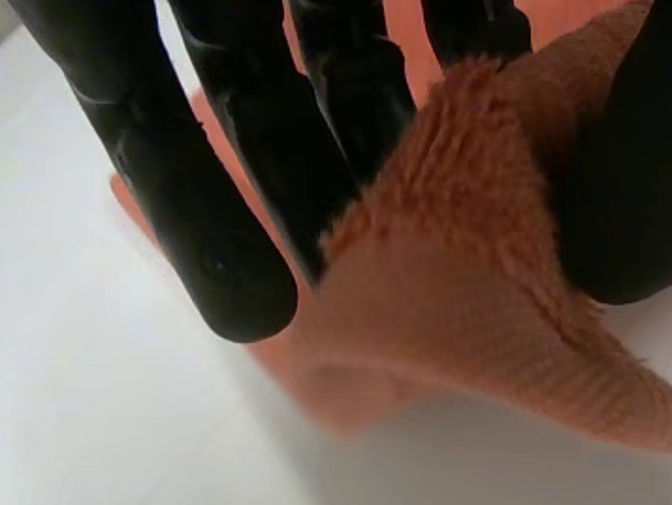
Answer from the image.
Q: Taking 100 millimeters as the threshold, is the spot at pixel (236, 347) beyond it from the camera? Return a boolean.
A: True
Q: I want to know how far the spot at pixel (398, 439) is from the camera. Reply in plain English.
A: About 200 millimeters.
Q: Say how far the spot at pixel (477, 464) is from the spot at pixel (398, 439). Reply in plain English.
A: They're about 26 millimeters apart.
